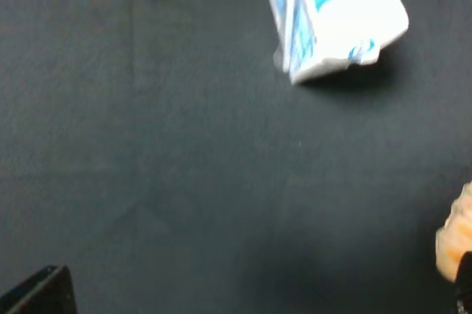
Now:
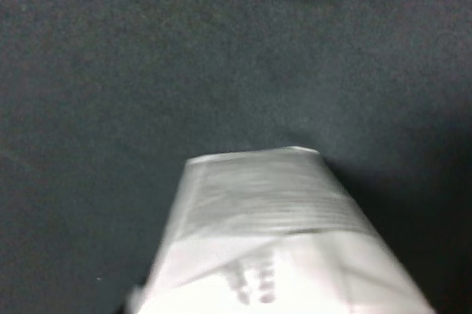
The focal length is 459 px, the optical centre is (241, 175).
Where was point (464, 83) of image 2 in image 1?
out of view
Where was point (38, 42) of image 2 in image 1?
out of view
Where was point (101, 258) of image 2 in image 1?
[235, 58]
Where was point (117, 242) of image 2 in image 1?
[243, 47]
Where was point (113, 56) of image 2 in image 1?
out of view
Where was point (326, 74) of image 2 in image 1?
out of view
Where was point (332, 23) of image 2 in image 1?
out of view
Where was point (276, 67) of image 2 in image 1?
out of view
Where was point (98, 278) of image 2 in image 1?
[235, 71]
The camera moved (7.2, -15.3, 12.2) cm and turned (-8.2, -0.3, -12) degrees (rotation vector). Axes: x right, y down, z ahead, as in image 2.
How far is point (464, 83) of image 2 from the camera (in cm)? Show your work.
Match in image 1: out of view, so can't triangulate
Estimated depth ≈ 15.9 cm
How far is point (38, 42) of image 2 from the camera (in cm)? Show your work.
Match in image 1: out of view, so can't triangulate
Estimated depth ≈ 15.6 cm
